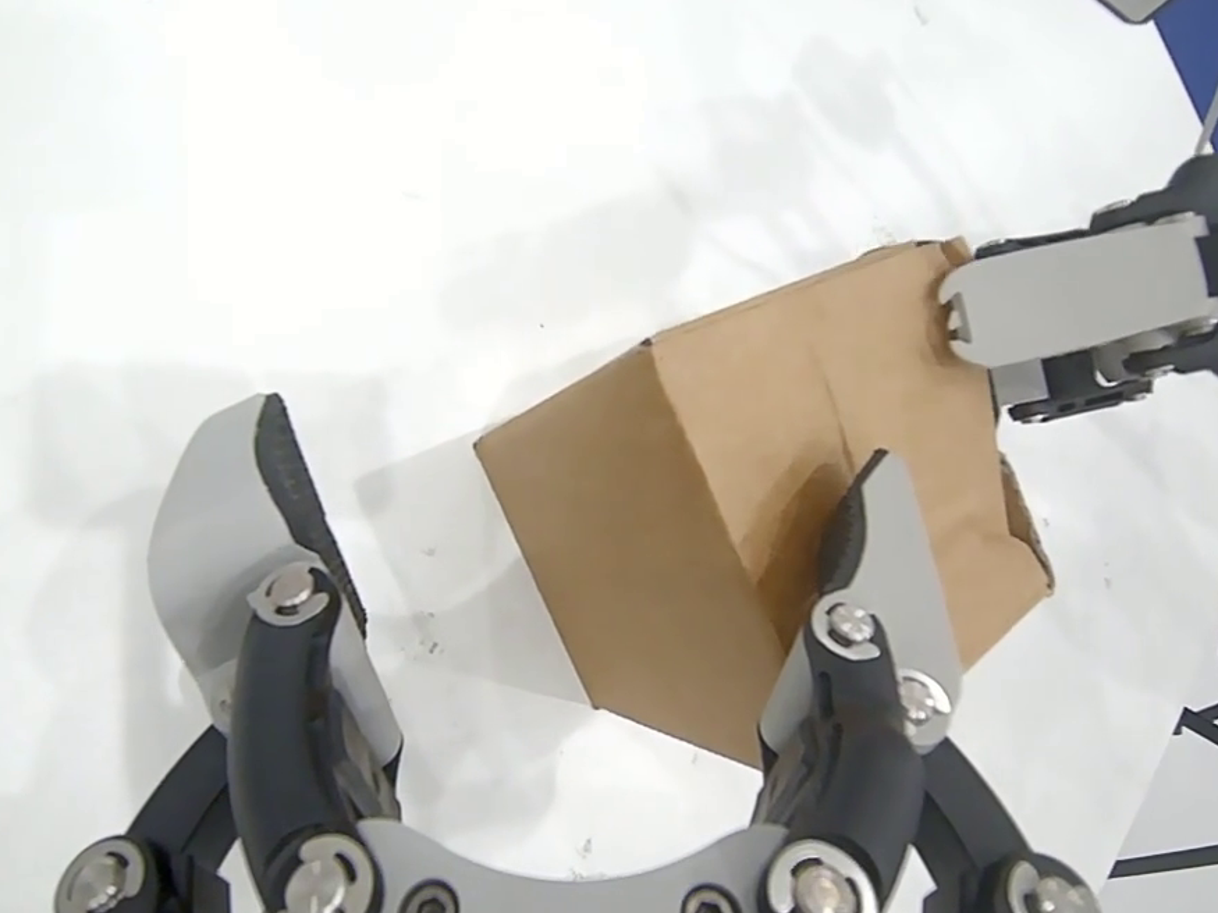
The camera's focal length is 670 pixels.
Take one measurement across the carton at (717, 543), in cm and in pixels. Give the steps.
Physical span ≈ 10.9 cm
Edge pixels: (553, 620), (991, 417)
Span in pixels = √((991 - 553)² + (620 - 417)²) = 483 px
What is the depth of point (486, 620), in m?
0.17
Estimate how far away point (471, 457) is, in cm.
17.2
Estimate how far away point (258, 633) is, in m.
0.08
